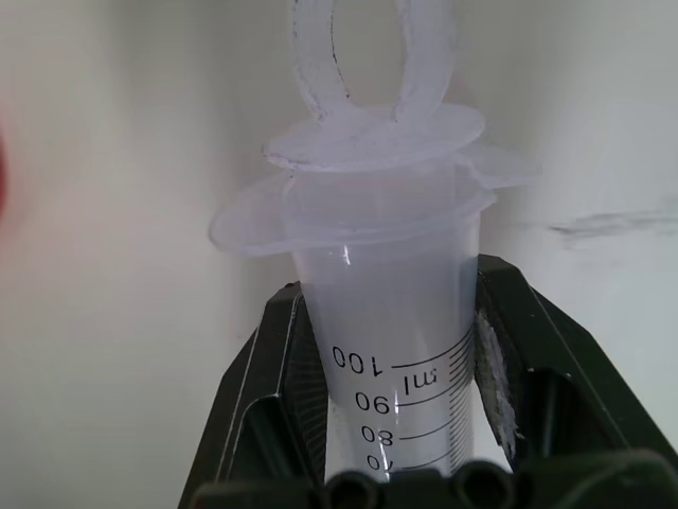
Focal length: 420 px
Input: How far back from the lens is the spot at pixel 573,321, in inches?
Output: 2.6 in.
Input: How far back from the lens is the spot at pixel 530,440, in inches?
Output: 2.5 in.
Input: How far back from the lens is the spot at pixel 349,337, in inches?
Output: 2.9 in.
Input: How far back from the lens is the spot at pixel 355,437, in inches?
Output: 3.3 in.
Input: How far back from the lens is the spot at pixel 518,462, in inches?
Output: 2.5 in.
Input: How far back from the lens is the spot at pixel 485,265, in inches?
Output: 3.0 in.
